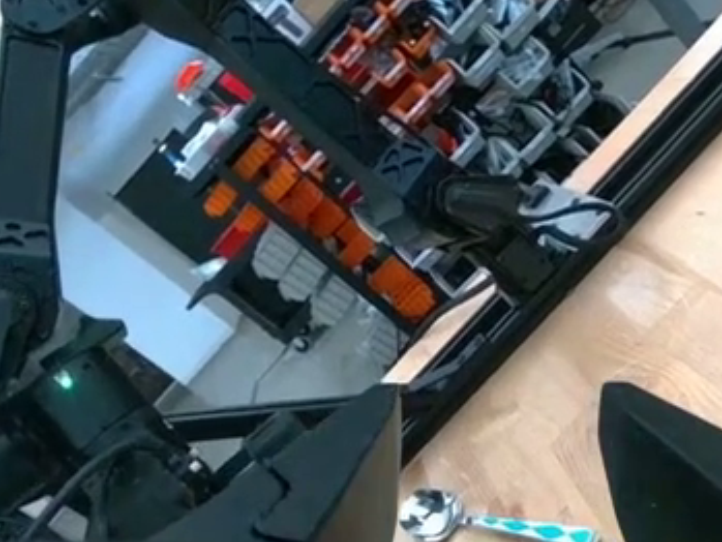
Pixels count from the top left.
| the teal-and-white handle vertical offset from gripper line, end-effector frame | down 0.19 m |
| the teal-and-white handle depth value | 0.35 m |
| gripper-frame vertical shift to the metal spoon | down 0.24 m |
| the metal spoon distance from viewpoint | 0.45 m |
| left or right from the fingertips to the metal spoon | left |
